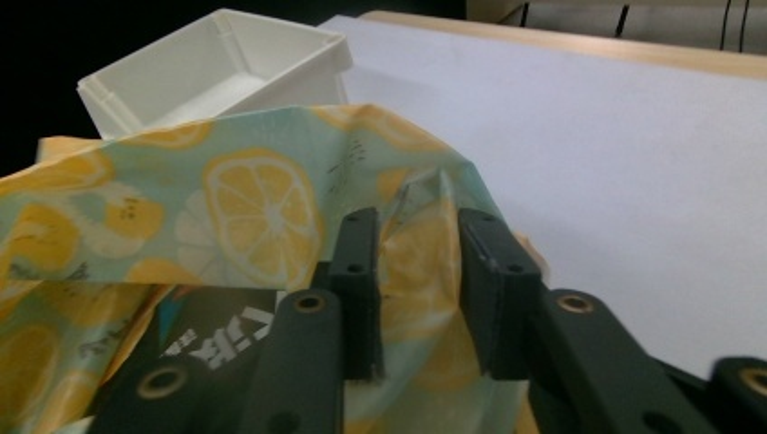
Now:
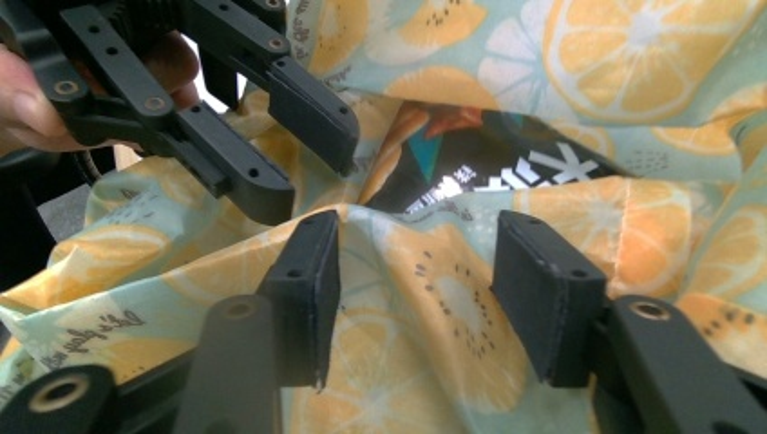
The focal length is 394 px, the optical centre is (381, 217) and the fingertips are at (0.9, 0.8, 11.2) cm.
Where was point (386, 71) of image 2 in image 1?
[117, 264]
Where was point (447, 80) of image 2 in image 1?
[162, 267]
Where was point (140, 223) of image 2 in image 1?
out of view
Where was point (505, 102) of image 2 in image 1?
[206, 279]
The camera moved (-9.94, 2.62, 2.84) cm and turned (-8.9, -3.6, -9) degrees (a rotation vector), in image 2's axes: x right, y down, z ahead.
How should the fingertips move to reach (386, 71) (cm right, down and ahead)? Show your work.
Match in image 1: (117, 264)
Lens distortion: small
Without the rotation = (117, 264) rotated by (8.9, 3.6, 9) degrees = (152, 164)
Shift in x = 152 - 386 = -234 px
Pixels from centre = 152 - 381 = -229 px
Depth = (focal length * move right - pixels from centre * move ahead) / shift = (394 * (-9.94) - (-229) * 2.84) / (-234) = (-3916.36 - (-650.36)) / (-234) = -3266 / (-234) = 14.0 cm
Right of the camera = (x - centre x) * depth / focal length = (386 - 381) * 14.0 / 394 = 0.2 cm
Down from the camera = (y - centre y) * depth / focal length = (71 - 217) * 14.0 / 394 = -5.2 cm
Offset = (right, down, depth) - fingertips = (0.2, -5.2, 14.0) - (0.9, 0.8, 11.2) = (-0.7, -6.0, 2.8) cm
Between the fingers? no
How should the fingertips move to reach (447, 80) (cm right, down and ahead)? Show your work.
Match in image 1: (162, 267)
Lens distortion: small
Without the rotation = (162, 267) rotated by (8.9, 3.6, 9) degrees = (193, 173)
Shift in x = 193 - 447 = -254 px
Pixels from centre = 193 - 381 = -188 px
Depth = (focal length * move right - pixels from centre * move ahead) / shift = (394 * (-9.94) - (-188) * 2.84) / (-254) = (-3916.36 - (-533.92)) / (-254) = -3382.44 / (-254) = 13.3 cm
Right of the camera = (x - centre x) * depth / focal length = (447 - 381) * 13.3 / 394 = 2.2 cm
Down from the camera = (y - centre y) * depth / focal length = (80 - 217) * 13.3 / 394 = -4.6 cm
Offset = (right, down, depth) - fingertips = (2.2, -4.6, 13.3) - (0.9, 0.8, 11.2) = (1.3, -5.4, 2.1) cm
Between the fingers? no
